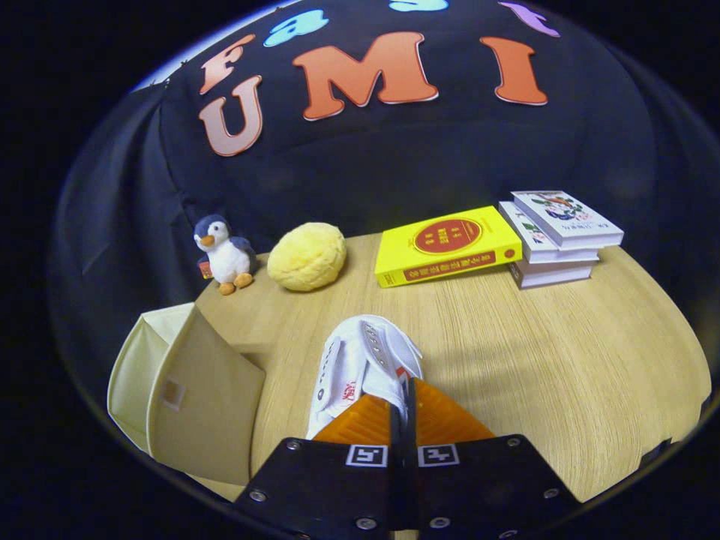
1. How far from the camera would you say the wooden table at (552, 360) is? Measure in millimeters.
227 millimetres
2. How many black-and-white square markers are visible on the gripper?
Two
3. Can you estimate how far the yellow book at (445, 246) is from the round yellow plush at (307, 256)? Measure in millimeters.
257 millimetres
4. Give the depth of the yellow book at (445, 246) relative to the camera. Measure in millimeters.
425 millimetres
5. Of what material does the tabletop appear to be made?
The tabletop appears to be made of wood or a wood-grain laminate.
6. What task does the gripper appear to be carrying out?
Handling a white, shoe-like item
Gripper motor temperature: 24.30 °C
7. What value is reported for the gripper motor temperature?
24.30 °C
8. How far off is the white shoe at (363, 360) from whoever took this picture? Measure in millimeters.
147 millimetres
